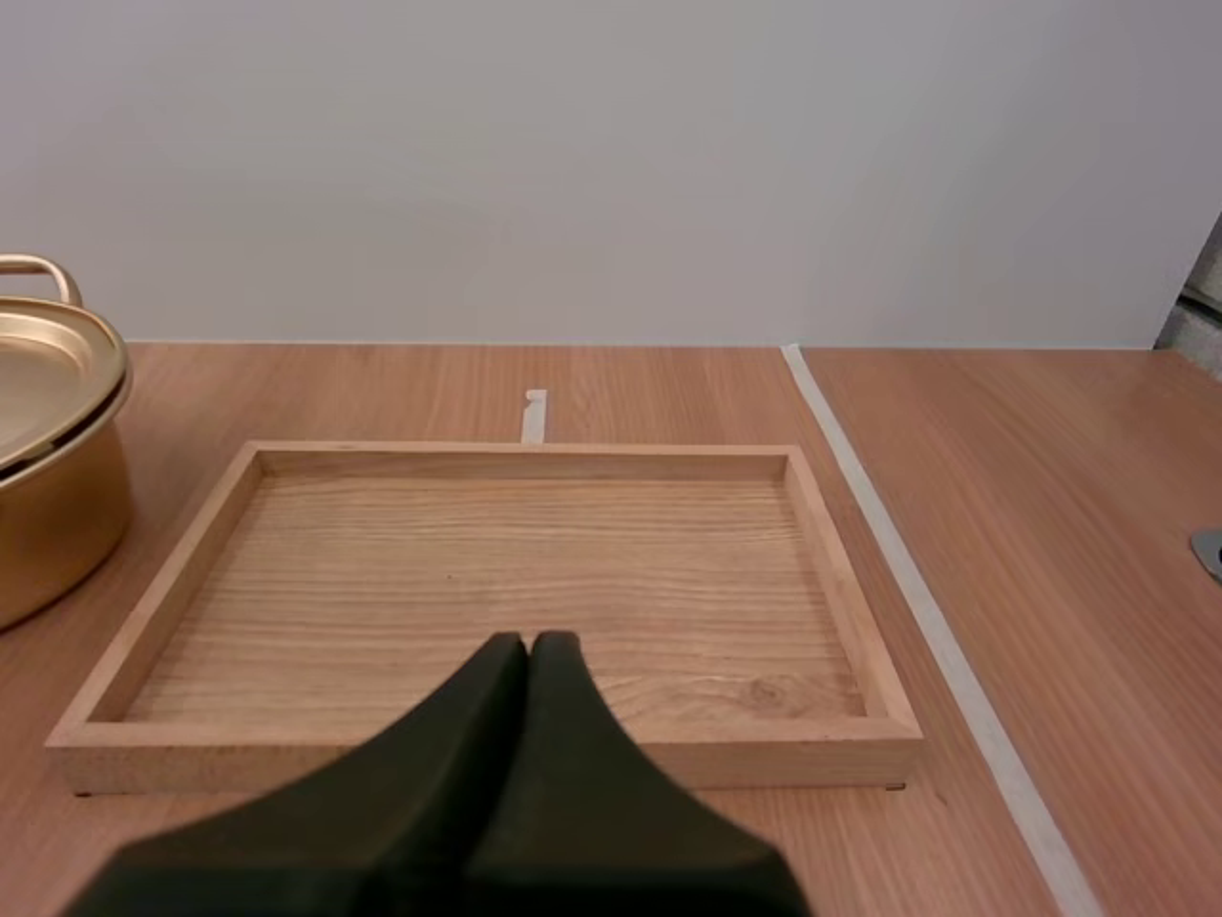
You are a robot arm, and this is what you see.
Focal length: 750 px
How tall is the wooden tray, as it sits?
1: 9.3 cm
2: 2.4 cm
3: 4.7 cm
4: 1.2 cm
2
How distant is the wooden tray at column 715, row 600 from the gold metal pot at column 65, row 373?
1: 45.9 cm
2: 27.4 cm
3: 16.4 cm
2
